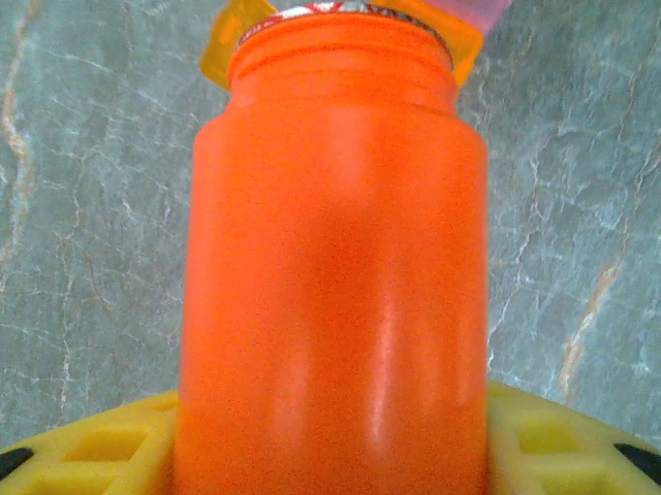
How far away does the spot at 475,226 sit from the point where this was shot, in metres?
Depth: 0.062 m.
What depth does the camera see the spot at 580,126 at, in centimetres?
The camera is 14.9 cm from the spot at 580,126.
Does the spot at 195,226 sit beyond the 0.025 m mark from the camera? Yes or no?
Yes
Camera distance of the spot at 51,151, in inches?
That's 7.2 in.
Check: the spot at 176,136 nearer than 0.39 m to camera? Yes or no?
Yes
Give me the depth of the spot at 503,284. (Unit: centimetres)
Estimated at 15.9 cm.
